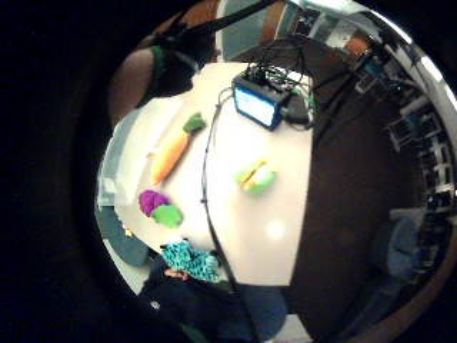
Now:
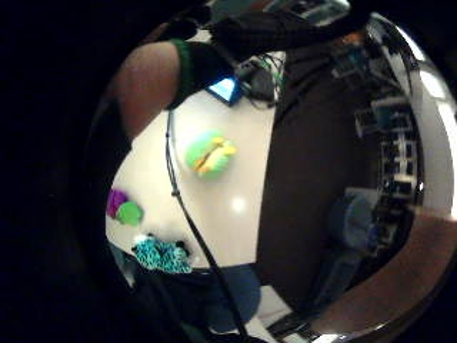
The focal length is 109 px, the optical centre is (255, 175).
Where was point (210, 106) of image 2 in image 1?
[254, 132]
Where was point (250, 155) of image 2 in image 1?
[292, 173]
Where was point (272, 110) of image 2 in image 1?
[309, 131]
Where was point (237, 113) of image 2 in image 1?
[279, 136]
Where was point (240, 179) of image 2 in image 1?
[282, 196]
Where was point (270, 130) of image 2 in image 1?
[309, 151]
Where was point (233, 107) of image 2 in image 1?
[274, 131]
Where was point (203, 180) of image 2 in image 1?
[248, 194]
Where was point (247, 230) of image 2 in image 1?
[285, 249]
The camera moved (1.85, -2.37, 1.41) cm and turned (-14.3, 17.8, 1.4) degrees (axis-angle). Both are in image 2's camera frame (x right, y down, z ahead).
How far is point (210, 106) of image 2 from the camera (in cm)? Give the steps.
Same point in image 1: (254, 132)
Lens distortion: too large to triangulate
Depth ≈ 22.0 cm
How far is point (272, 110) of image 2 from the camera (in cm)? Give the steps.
Same point in image 1: (309, 131)
Lens distortion: too large to triangulate
Depth ≈ 26.3 cm
